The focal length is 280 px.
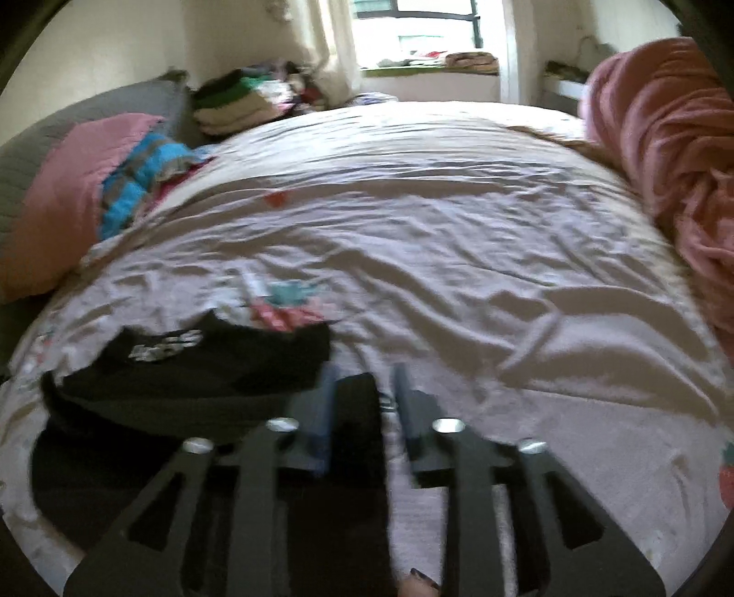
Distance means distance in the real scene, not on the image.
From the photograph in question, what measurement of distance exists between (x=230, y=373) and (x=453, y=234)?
0.847ft

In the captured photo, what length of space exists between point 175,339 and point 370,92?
8.351 ft

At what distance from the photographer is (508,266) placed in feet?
0.806

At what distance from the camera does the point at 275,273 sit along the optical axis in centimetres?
29.4

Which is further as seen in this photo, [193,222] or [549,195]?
[193,222]

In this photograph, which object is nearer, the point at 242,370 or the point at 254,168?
the point at 242,370

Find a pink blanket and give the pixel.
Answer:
(665,152)

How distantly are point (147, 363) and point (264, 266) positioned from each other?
17.3 centimetres

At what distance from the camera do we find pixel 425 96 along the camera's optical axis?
6.517ft

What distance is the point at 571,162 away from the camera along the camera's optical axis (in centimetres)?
45.1

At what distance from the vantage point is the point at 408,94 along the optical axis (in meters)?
1.980

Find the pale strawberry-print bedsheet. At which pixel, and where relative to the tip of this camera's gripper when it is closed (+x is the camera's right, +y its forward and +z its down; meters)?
(436,239), offset (0.075, 0.158, -0.102)

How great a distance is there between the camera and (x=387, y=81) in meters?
1.909

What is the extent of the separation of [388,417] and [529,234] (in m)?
0.253

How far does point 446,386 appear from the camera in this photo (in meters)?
0.184

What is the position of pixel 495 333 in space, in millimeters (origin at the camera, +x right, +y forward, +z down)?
(100, 198, 24)

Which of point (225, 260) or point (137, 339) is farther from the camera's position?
point (225, 260)

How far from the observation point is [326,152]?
61.0 centimetres

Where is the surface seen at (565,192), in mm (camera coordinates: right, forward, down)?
(312, 330, -170)
